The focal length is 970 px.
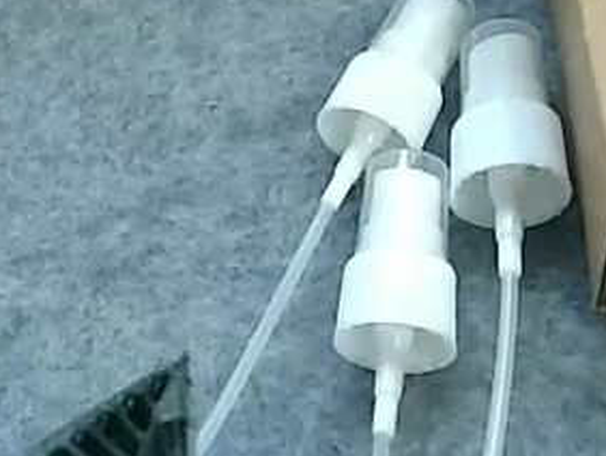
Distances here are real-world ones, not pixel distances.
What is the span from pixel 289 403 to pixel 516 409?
0.044m

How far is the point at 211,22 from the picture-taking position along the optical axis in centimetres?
24.6

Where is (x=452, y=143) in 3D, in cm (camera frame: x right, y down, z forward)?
(3.0, -1.7, 20.2)

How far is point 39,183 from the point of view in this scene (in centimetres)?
23.2

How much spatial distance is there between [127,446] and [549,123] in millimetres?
114

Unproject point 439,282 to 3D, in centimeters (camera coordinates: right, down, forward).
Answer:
(2.5, 1.0, 18.5)

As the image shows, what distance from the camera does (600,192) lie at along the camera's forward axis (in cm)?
17.2

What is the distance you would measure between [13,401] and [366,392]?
0.076m

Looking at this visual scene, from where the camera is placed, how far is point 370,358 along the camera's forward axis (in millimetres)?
185

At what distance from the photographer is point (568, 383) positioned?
188 millimetres

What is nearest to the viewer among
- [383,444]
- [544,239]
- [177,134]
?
[383,444]

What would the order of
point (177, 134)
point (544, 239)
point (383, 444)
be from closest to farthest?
point (383, 444), point (544, 239), point (177, 134)

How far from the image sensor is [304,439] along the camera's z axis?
0.191 metres

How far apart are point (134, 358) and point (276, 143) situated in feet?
0.196

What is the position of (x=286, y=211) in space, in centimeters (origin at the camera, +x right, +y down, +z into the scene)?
(-0.4, -0.4, 21.6)

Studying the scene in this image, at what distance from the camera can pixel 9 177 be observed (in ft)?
0.772

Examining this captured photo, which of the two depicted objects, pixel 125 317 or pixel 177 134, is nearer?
pixel 125 317

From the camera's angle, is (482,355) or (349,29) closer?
(482,355)

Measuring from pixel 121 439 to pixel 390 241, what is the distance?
3.40 inches

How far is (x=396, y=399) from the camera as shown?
0.180 metres

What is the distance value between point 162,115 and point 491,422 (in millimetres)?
107

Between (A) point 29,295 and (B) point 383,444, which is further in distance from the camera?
(A) point 29,295

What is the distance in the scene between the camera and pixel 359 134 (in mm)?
205
